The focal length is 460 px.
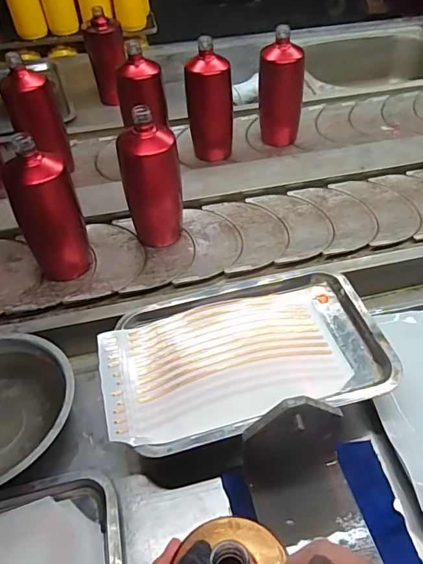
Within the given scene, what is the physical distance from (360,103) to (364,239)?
0.457 meters

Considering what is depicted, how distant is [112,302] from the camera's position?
0.639 m

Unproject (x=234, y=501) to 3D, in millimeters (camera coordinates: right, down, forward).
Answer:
(25, 227, 470)

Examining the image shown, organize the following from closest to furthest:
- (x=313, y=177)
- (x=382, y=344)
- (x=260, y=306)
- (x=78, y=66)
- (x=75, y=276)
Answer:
(x=382, y=344)
(x=260, y=306)
(x=75, y=276)
(x=313, y=177)
(x=78, y=66)

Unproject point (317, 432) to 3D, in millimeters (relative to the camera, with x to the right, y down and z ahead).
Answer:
(115, 162, 484)

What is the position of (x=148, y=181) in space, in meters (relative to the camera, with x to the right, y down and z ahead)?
(-0.085, -0.138, 0.640)

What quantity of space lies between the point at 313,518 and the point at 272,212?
0.480 metres

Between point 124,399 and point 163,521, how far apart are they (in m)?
0.126

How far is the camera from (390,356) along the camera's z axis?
19.81 inches

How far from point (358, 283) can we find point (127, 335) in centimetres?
35.4

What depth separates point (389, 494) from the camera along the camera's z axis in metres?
0.459

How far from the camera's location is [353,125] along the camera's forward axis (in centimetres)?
95.9

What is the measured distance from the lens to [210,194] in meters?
0.795

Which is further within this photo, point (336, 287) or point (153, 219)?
point (153, 219)

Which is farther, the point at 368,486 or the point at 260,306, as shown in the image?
the point at 260,306

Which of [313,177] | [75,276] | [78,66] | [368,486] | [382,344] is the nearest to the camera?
[368,486]

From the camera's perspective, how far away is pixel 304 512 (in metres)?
0.444

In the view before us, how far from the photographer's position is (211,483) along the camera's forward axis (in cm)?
48.0

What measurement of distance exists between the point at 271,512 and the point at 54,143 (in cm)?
68.9

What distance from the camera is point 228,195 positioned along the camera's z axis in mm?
799

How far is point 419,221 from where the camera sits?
0.731 m

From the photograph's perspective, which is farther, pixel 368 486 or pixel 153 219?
pixel 153 219

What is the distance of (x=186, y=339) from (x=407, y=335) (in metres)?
0.291
